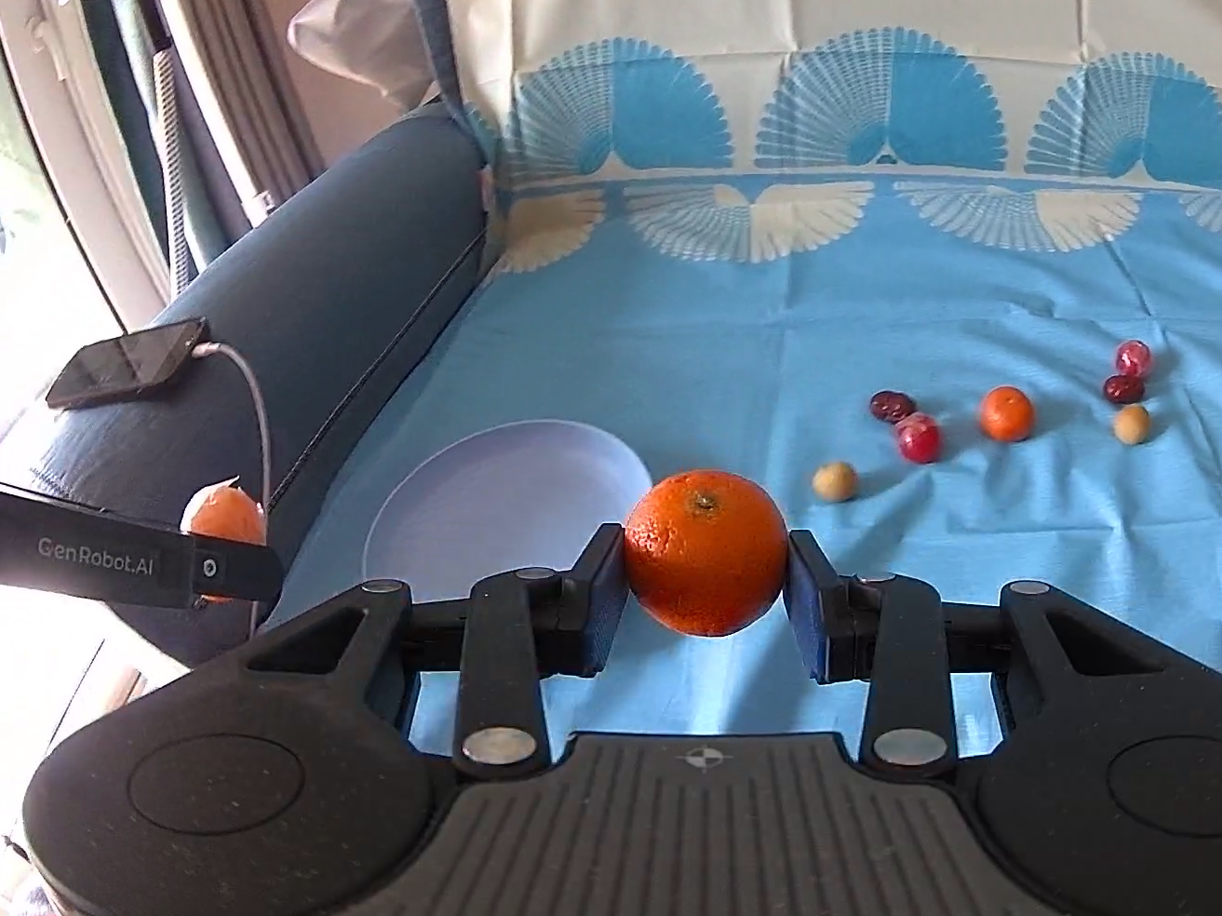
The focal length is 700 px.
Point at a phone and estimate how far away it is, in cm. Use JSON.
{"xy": [120, 368], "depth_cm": 38.4}
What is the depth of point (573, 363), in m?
0.588
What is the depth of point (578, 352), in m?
0.601
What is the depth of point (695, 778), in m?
0.054
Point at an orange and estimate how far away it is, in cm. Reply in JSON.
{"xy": [705, 540], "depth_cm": 12.7}
